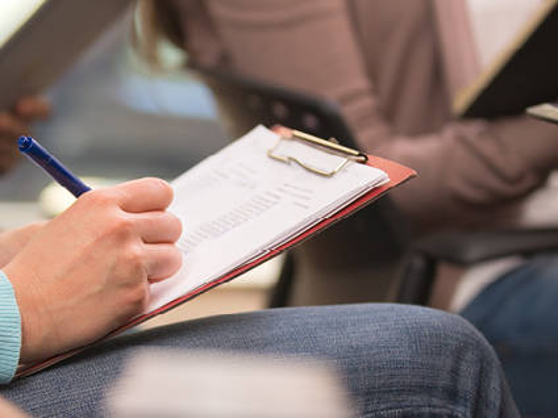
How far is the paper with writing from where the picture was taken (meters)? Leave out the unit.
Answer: 0.890
